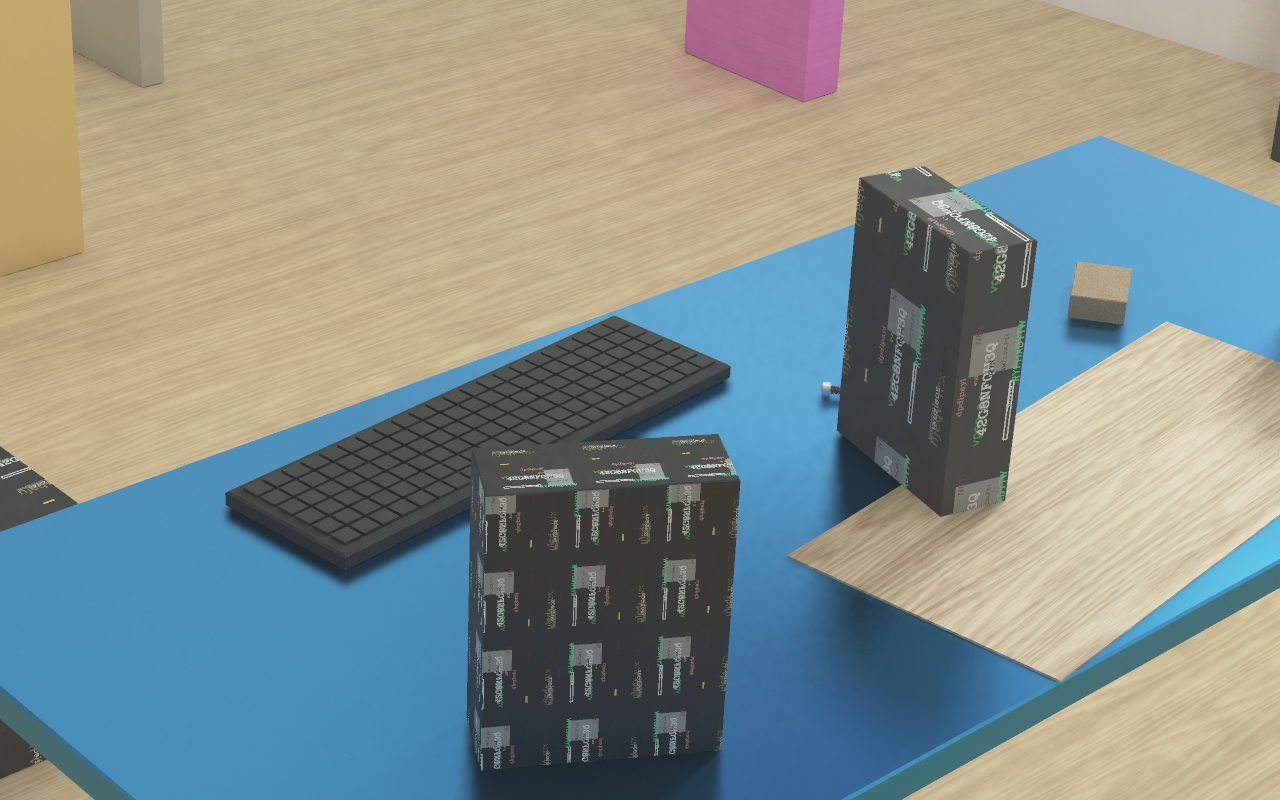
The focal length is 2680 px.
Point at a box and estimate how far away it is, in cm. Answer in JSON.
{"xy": [935, 338], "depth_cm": 199.3}
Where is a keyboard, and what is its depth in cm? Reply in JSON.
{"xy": [437, 435], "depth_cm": 208.2}
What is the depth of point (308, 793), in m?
1.696
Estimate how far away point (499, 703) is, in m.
1.703
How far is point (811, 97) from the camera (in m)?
5.064
